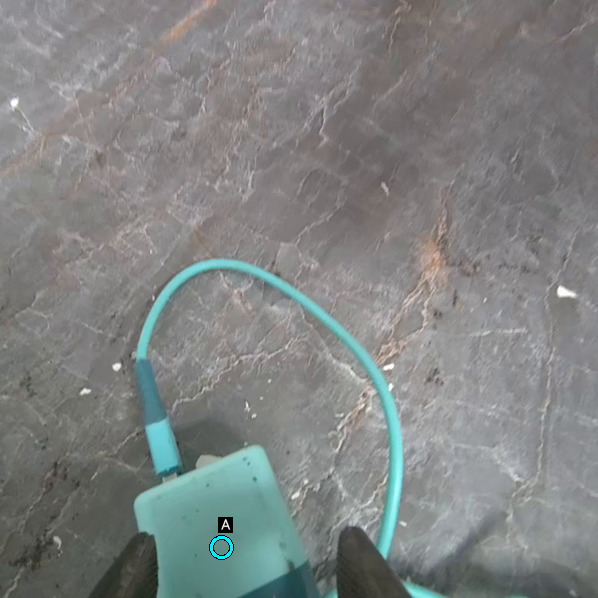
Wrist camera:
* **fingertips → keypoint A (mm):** 13
